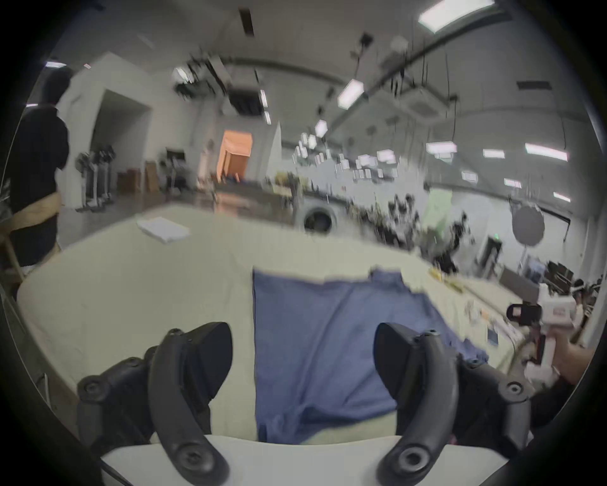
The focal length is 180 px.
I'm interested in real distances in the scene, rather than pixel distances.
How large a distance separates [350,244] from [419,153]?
771.7cm

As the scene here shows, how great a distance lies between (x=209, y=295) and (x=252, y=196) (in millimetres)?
1609

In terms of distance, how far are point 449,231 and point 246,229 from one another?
4.947m

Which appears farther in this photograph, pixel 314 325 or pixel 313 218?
pixel 313 218

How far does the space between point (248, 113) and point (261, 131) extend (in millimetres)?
916

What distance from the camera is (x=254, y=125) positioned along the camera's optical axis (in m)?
5.666

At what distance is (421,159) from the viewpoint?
6097mm

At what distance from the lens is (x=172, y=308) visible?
0.958 ft

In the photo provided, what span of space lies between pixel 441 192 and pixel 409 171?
7.077ft

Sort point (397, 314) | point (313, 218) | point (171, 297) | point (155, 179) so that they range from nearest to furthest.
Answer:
point (171, 297) < point (397, 314) < point (313, 218) < point (155, 179)

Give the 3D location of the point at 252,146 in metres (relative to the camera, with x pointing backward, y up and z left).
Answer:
(-5.947, 3.673, 1.929)

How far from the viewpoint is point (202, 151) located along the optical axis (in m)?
5.043

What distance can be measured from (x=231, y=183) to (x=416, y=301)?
1.877m

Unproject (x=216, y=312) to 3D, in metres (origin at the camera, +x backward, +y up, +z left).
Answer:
(-0.336, -0.147, 0.187)

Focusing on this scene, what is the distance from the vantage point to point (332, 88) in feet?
18.151

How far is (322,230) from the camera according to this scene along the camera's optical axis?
2.296 meters

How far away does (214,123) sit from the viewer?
5.053m

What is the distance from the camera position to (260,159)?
6.161m

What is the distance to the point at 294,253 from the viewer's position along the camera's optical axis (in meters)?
0.769

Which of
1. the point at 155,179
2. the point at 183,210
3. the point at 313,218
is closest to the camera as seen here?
the point at 183,210

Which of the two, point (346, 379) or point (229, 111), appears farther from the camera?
point (229, 111)

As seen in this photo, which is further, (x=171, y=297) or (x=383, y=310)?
(x=383, y=310)

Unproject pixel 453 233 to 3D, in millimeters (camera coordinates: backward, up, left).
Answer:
(-3525, 242, -3789)
